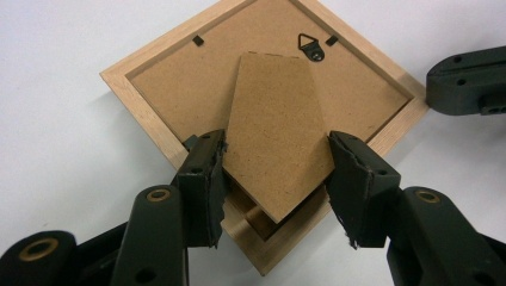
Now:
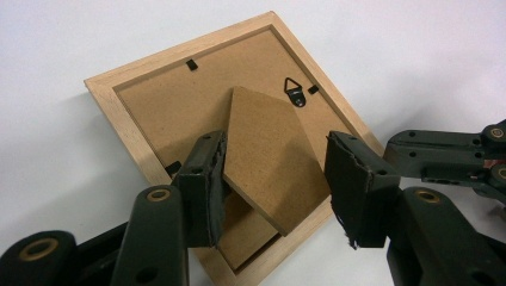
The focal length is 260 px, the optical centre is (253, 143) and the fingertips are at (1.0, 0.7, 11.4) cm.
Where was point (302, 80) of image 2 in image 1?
[318, 33]
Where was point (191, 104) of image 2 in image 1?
[202, 78]
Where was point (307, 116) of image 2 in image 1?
[327, 69]
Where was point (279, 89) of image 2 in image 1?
[293, 47]
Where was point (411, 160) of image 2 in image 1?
[459, 89]
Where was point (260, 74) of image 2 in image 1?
[270, 36]
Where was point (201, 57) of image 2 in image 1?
[206, 32]
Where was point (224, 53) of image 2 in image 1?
[230, 22]
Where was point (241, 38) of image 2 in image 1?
[245, 4]
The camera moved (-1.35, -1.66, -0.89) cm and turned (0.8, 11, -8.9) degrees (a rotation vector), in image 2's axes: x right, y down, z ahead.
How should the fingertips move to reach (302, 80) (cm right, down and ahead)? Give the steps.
In image 1: (318, 33)
Lens distortion: small
With the camera's turn undone = (318, 33) rotated by (-0.8, -11, 8.9) degrees = (282, 48)
Disparity in y = 48 - 80 = -32 px
Pixels from centre = 48 - 143 = -95 px
Depth = (focal length × move down - pixels from centre × move ahead) / disparity = (260 × (-1.66) - (-95) × (-0.89)) / (-32) = (-431.6 - 84.55) / (-32) = -516.15 / (-32) = 16.1 cm
Right of the camera = (x - centre x) × depth / focal length = (302 - 253) × 16.1 / 260 = 3.0 cm
Down from the camera = (y - centre y) × depth / focal length = (80 - 143) × 16.1 / 260 = -3.9 cm
From the fingertips = (right, down, depth) - fingertips = (3.0, -3.9, 16.1) - (1.0, 0.7, 11.4) = (2.0, -4.6, 4.7) cm
Is that point where the fingertips would close? no
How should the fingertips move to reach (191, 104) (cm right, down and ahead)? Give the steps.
In image 1: (202, 78)
Lens distortion: small
With the camera's turn undone = (202, 78) rotated by (-0.8, -11, 8.9) degrees = (159, 67)
Disparity in y = 67 - 104 = -37 px
Pixels from centre = 67 - 143 = -76 px
Depth = (focal length × move down - pixels from centre × move ahead) / disparity = (260 × (-1.66) - (-76) × (-0.89)) / (-37) = (-431.6 - 67.64) / (-37) = -499.24 / (-37) = 13.5 cm
Right of the camera = (x - centre x) × depth / focal length = (191 - 253) × 13.5 / 260 = -3.2 cm
Down from the camera = (y - centre y) × depth / focal length = (104 - 143) × 13.5 / 260 = -2.0 cm
From the fingertips = (right, down, depth) - fingertips = (-3.2, -2.0, 13.5) - (1.0, 0.7, 11.4) = (-4.2, -2.7, 2.1) cm
Is that point where the fingertips would close? no
